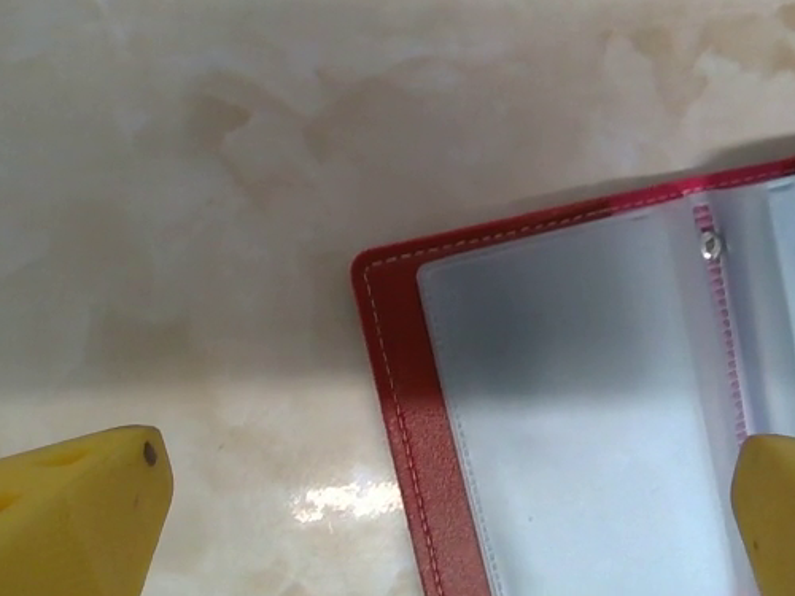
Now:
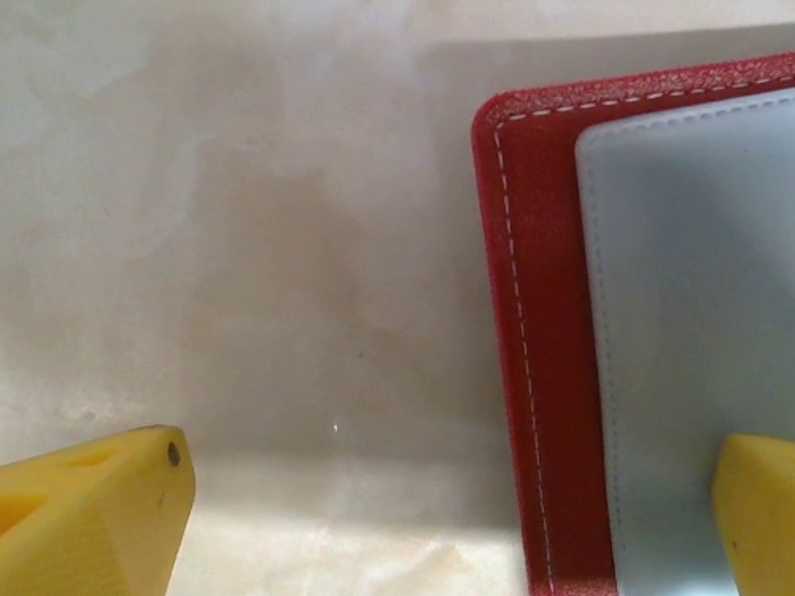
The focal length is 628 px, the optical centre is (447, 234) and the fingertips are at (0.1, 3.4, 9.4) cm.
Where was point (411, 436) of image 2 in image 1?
[262, 505]
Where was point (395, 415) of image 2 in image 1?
[249, 490]
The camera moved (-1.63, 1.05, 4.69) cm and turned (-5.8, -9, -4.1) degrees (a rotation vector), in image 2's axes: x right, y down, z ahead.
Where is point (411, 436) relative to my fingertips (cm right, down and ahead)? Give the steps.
Same point in image 1: (262, 505)
Lens distortion: small
Corrected for the turn = (262, 505) rotated by (5.8, 9, 4.1) degrees = (355, 415)
Parallax in x = 355 - 411 = -56 px
Pixels from centre = 355 - 447 = -92 px
Depth = (focal length * move right - pixels from centre * move ahead) / parallax = (628 * (-1.63) - (-92) * 4.69) / (-56) = (-1023.64 - (-431.48)) / (-56) = -592.16 / (-56) = 10.6 cm
Right of the camera = (x - centre x) * depth / focal length = (411 - 447) * 10.6 / 628 = -0.6 cm
Down from the camera = (y - centre y) * depth / focal length = (436 - 234) * 10.6 / 628 = 3.4 cm
From the fingertips = (right, down, depth) - fingertips = (-0.6, 3.4, 10.6) - (0.1, 3.4, 9.4) = (-0.7, 0.0, 1.2) cm
If I closed now, would that point be between the fingertips? maybe
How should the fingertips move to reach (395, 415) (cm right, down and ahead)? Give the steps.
Same point in image 1: (249, 490)
Lens distortion: small
Corrected for the turn = (249, 490) rotated by (5.8, 9, 4.1) degrees = (344, 400)
Parallax in x = 344 - 395 = -51 px
Pixels from centre = 344 - 447 = -103 px
Depth = (focal length * move right - pixels from centre * move ahead) / parallax = (628 * (-1.63) - (-103) * 4.69) / (-51) = (-1023.64 - (-483.07)) / (-51) = -540.57 / (-51) = 10.6 cm
Right of the camera = (x - centre x) * depth / focal length = (395 - 447) * 10.6 / 628 = -0.9 cm
Down from the camera = (y - centre y) * depth / focal length = (415 - 234) * 10.6 / 628 = 3.1 cm
From the fingertips = (right, down, depth) - fingertips = (-0.9, 3.1, 10.6) - (0.1, 3.4, 9.4) = (-1.0, -0.3, 1.2) cm
If I closed now, would that point be between the fingertips? maybe
